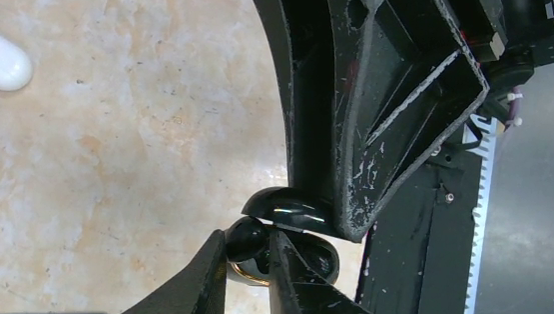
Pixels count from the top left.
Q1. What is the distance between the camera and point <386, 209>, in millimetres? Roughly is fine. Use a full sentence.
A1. Point <386, 209> has a depth from the camera of 445 millimeters.

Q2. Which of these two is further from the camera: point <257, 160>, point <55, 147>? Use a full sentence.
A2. When point <257, 160> and point <55, 147> are compared by camera distance, the farther is point <257, 160>.

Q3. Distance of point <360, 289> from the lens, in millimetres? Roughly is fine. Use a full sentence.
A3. In this image, the depth of point <360, 289> is roughly 420 millimeters.

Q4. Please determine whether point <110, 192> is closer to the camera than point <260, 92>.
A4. yes

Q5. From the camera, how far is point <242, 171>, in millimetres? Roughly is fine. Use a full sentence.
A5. The image puts point <242, 171> at a depth of 409 millimeters.

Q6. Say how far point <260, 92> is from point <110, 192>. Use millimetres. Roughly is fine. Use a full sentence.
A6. In the real scene, point <260, 92> and point <110, 192> are separated by 172 millimeters, point to point.

